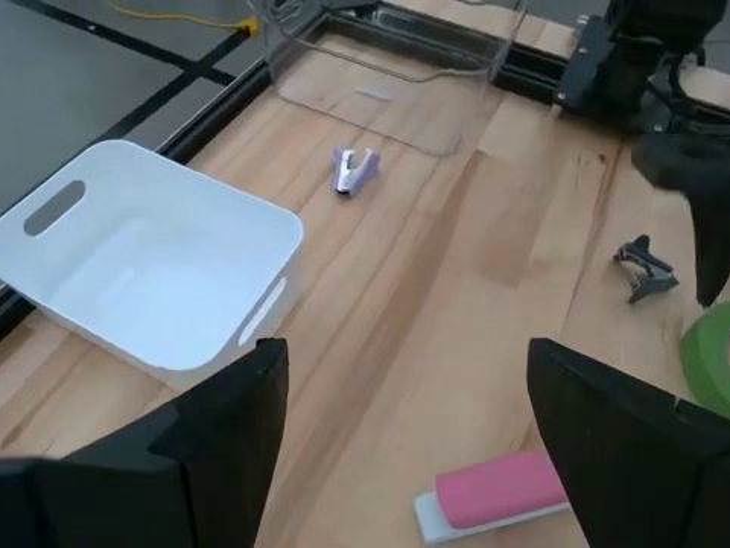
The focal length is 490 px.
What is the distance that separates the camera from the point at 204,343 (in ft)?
1.254

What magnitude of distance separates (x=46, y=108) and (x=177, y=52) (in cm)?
55.9

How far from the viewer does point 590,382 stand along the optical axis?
8.1 centimetres

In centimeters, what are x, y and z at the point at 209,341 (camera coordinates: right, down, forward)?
(-12.2, 5.3, 38.3)

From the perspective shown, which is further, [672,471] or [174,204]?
[174,204]

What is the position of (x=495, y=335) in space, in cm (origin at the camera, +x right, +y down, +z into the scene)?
(10.6, 5.0, 40.1)

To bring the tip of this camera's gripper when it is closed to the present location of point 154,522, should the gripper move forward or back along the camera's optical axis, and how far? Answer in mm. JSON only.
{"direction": "back", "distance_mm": 57}

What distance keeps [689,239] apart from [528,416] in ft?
0.855

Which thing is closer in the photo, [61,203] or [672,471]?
[672,471]

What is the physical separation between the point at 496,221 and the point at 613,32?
0.773ft

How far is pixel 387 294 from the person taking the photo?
16.49 inches

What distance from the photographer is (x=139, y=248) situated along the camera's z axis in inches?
16.82

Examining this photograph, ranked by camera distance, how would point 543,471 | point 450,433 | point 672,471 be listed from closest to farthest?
1. point 672,471
2. point 543,471
3. point 450,433

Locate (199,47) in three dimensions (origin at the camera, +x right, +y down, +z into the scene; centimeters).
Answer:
(-70.0, -95.6, 208.5)

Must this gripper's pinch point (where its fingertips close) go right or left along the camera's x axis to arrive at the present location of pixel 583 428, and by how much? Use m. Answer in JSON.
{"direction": "right", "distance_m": 0.027}

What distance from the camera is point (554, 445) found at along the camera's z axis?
0.094 m

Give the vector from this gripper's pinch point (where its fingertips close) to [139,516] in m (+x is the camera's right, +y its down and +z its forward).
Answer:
(-0.033, 0.004, -0.060)

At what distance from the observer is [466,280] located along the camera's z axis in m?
0.430

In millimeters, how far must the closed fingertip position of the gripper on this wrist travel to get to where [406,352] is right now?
284

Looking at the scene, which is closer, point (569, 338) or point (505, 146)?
point (569, 338)

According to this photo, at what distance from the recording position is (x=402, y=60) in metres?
0.612

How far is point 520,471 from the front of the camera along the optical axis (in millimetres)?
273

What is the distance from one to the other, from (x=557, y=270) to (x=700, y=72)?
0.409 meters

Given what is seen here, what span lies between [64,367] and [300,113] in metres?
0.341

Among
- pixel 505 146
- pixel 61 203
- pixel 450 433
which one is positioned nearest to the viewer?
pixel 450 433

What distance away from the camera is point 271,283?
0.323 meters

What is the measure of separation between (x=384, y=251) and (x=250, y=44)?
6.542ft
